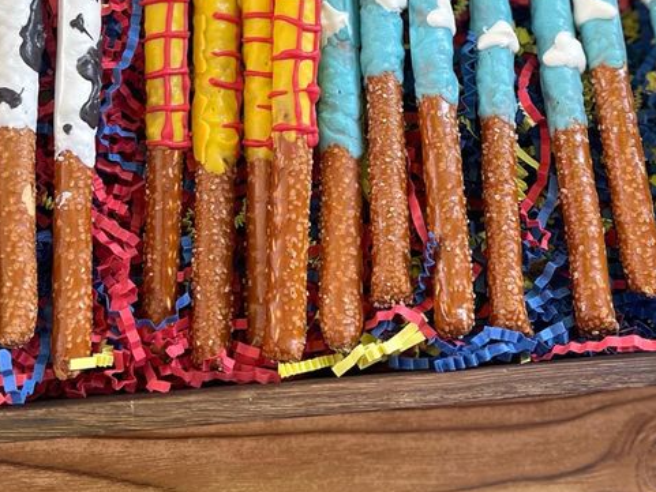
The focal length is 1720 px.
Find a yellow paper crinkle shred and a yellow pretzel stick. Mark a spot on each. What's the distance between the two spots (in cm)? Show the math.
Yellow paper crinkle shred: pixel (358, 353), depth ≈ 53.1 cm
Yellow pretzel stick: pixel (293, 55), depth ≈ 54.5 cm
Offset across the image ≈ 9.4 cm
Depth offset = 54.5 - 53.1 = 1.4 cm
Straight-line distance = sqrt(offset across the image^2 + depth offset^2) = sqrt(9.4^2 + 1.4^2) = 9.5 cm
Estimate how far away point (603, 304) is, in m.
0.539
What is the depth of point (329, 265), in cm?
53.6
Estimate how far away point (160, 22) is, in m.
0.560
